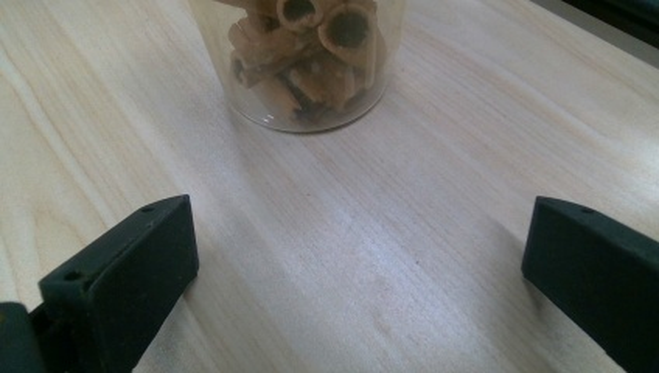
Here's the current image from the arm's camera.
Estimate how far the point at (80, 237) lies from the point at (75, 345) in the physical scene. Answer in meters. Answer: Estimated: 0.061 m.
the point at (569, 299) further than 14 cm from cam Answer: No.
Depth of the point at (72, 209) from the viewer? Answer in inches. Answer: Close to 4.1 in.
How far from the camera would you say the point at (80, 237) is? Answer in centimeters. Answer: 10.0 cm or so.
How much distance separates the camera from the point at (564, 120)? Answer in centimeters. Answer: 12.1 cm from the camera.
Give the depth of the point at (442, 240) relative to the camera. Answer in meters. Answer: I'd estimate 0.101 m.
